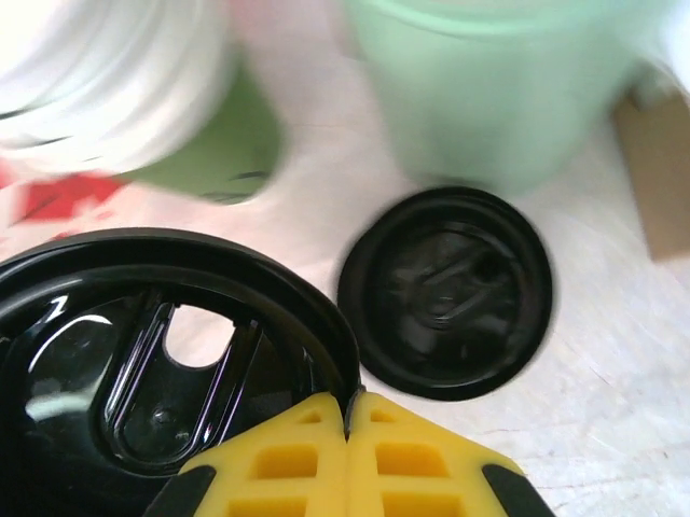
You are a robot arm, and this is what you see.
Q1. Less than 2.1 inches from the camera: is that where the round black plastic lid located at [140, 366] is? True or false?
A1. false

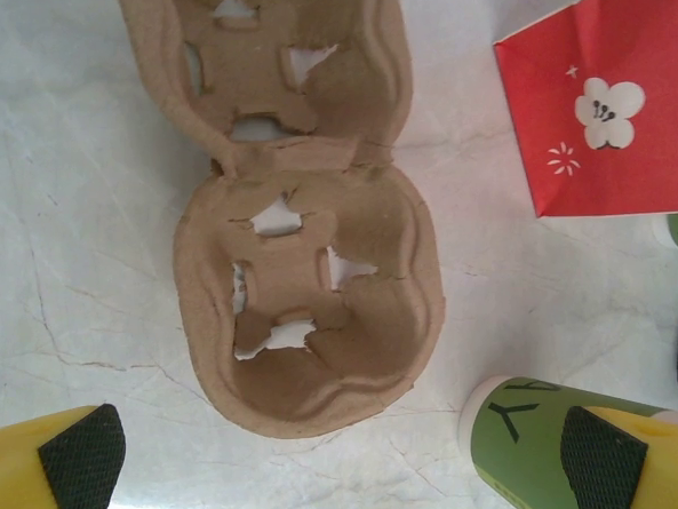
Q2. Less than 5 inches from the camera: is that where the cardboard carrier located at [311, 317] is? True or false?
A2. false

